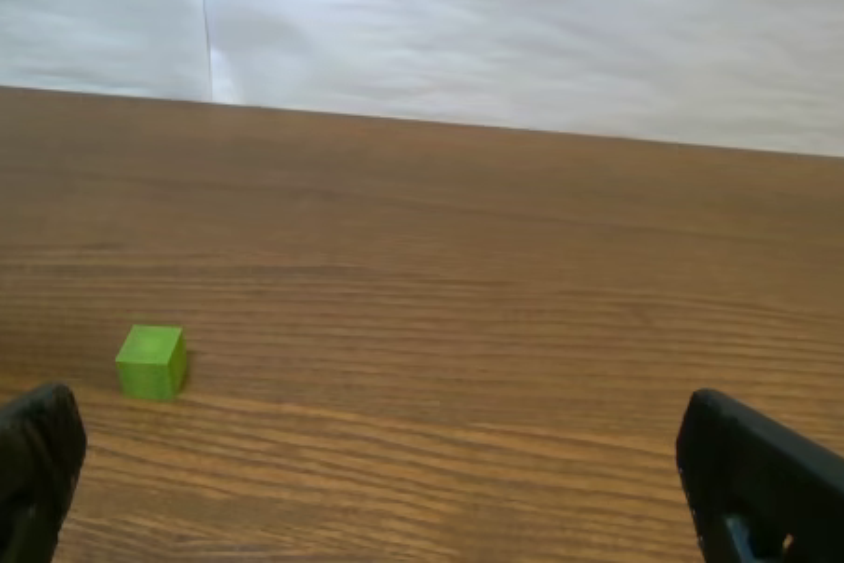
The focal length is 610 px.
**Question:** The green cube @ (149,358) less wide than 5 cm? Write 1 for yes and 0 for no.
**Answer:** 1

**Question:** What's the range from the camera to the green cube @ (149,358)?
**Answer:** Estimated at 30.6 cm.

